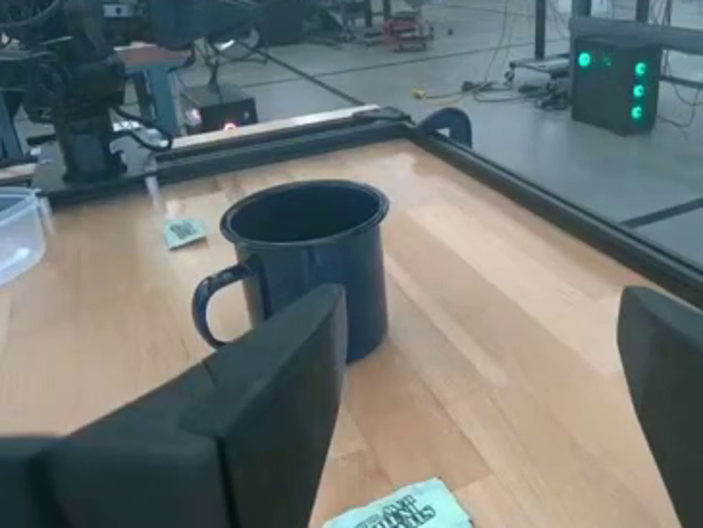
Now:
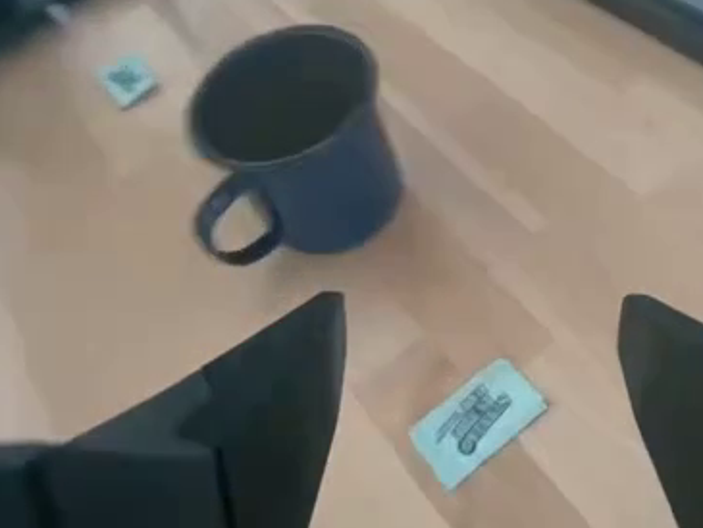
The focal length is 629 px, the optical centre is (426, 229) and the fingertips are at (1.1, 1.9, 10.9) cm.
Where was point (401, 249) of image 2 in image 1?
[368, 377]
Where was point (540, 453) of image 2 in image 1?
out of view
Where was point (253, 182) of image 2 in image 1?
[256, 267]
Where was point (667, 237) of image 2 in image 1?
[621, 410]
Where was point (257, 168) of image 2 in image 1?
[264, 246]
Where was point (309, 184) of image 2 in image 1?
[303, 275]
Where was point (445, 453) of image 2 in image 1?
out of view
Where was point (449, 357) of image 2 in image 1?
[385, 469]
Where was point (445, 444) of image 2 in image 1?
out of view
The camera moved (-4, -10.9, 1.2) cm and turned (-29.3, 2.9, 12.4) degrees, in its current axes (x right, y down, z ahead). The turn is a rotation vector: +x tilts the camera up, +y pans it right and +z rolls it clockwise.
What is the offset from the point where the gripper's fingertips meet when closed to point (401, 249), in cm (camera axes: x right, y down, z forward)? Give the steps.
In image 1: (368, 377)
Lens distortion: small
With the camera's turn undone = (368, 377) rotated by (29.3, -2.9, -12.4) degrees = (333, 63)
Disparity in y = 63 - 249 = -186 px
Pixels from centre = 63 - 229 = -166 px
Depth = (focal length · move down - pixels from centre · move ahead) / disparity = (629 · (-10.9) - (-166) · 1.2) / (-186) = (-6856.1 - (-199.2)) / (-186) = -6656.9 / (-186) = 35.8 cm
Right of the camera = (x - centre x) · depth / focal length = (401 - 426) · 35.8 / 629 = -1.4 cm
Down from the camera = (y - centre y) · depth / focal length = (249 - 229) · 35.8 / 629 = 1.1 cm
Offset = (right, down, depth) - fingertips = (-1.4, 1.1, 35.8) - (1.1, 1.9, 10.9) = (-2.5, -0.8, 24.9) cm
Is that point where the fingertips would close? no
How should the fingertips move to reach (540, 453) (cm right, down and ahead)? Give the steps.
In image 1: out of view, so can't triangulate
Depth ≈ 28.5 cm
Right of the camera = (x - centre x) · depth / focal length = (540 - 426) · 28.5 / 629 = 5.2 cm
Down from the camera = (y - centre y) · depth / focal length = (453 - 229) · 28.5 / 629 = 10.1 cm
Offset = (right, down, depth) - fingertips = (5.2, 10.1, 28.5) - (1.1, 1.9, 10.9) = (4.1, 8.2, 17.6) cm
Is that point where the fingertips would close? no
